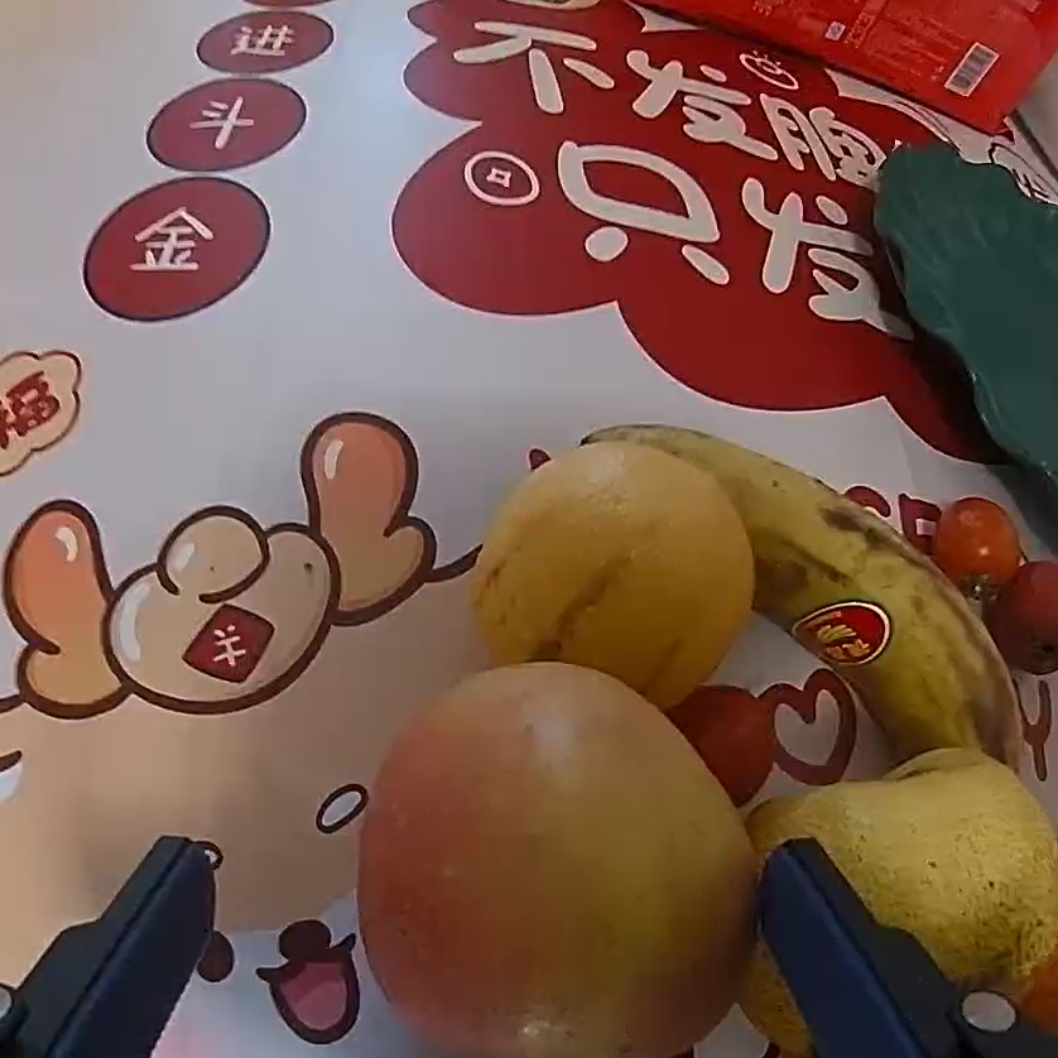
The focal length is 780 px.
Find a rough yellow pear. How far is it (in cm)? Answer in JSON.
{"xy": [948, 847], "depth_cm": 10.6}
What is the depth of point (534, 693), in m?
0.106
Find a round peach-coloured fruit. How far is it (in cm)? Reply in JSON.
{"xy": [619, 563], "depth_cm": 12.2}
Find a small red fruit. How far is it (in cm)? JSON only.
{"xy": [1039, 620], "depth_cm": 17.7}
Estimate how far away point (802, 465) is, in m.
0.204
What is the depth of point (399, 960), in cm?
10.0
